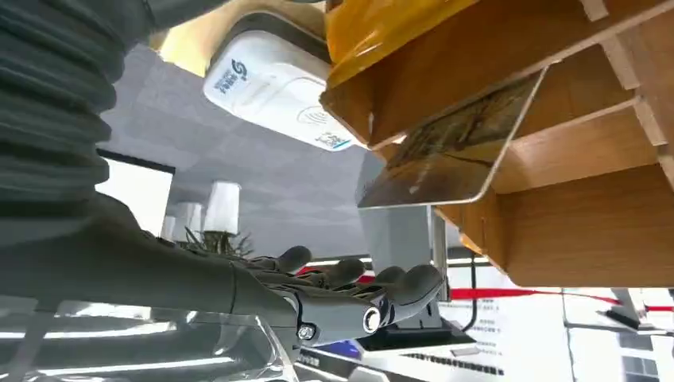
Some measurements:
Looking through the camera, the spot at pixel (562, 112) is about 120 millimetres away.
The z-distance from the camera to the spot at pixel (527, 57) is 110 millimetres.
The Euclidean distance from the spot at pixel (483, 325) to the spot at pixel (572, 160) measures 5069 millimetres.
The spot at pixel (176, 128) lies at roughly 2048 millimetres from the camera.
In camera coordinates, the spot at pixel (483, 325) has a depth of 4575 millimetres.
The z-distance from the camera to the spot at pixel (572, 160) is 191 millimetres.
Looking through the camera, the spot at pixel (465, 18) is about 137 millimetres away.
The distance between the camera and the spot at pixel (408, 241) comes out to 1216 millimetres.
